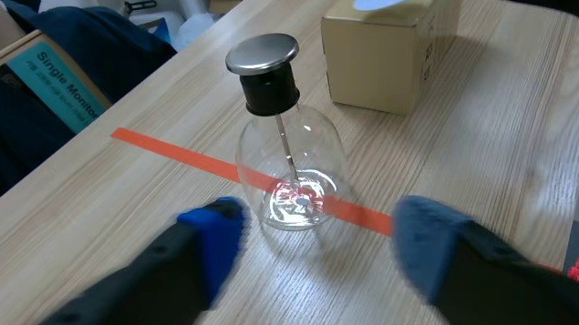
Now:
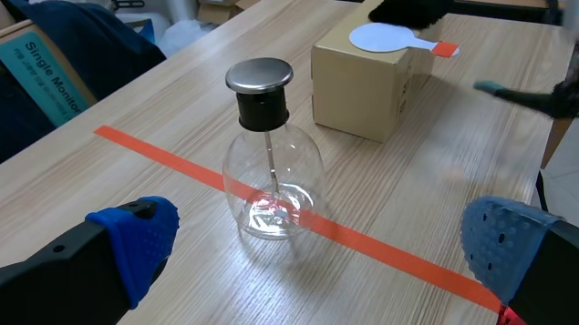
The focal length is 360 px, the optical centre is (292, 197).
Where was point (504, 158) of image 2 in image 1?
[549, 119]
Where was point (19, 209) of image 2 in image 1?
[45, 219]
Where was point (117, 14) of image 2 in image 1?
[130, 16]
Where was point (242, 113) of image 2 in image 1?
[248, 97]
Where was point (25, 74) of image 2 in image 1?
[41, 84]
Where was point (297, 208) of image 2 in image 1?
[320, 195]
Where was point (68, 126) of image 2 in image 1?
[86, 132]
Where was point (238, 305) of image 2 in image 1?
[264, 303]
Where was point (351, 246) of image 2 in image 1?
[381, 230]
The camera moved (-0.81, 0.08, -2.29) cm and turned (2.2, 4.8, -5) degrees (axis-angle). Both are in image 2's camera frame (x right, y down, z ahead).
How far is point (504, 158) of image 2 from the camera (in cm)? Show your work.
Same point in image 1: (549, 119)
Lens distortion: small
Corrected for the turn = (549, 119) rotated by (-2.2, -4.8, 5) degrees = (509, 157)
Disparity in x = 509 − 504 = 5 px, too small to triangulate
Depth ≈ 38.8 cm
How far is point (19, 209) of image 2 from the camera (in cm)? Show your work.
Same point in image 1: (45, 219)
Lens distortion: small
Corrected for the turn = (45, 219) rotated by (-2.2, -4.8, 5) degrees = (-4, 210)
Disparity in x = -4 − 19 = -23 px
Pixels from centre = -4 − 292 = -296 px
Depth = (focal length × move right − pixels from centre × move ahead) ÷ disparity = (360 × (-0.81) − (-296) × (-2.29)) ÷ (-23) = (-291.6 − 677.84) ÷ (-23) = -969.44 ÷ (-23) = 42.1 cm
